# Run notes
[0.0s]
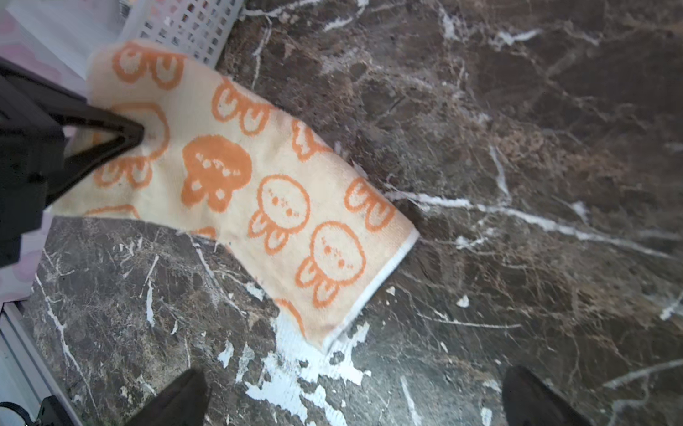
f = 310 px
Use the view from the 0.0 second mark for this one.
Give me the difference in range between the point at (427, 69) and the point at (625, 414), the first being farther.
7.1 centimetres
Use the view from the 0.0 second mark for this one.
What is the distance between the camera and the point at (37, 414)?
46.4 centimetres
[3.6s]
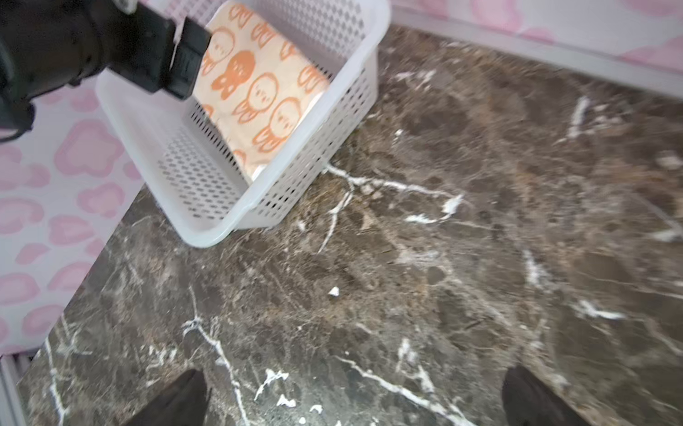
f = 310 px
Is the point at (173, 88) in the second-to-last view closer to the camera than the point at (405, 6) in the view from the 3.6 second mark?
yes
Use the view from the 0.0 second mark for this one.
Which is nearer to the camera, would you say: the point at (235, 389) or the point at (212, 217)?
the point at (212, 217)
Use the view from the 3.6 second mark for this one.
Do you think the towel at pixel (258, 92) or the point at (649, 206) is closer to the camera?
the point at (649, 206)
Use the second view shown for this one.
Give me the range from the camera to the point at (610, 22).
25.7 centimetres
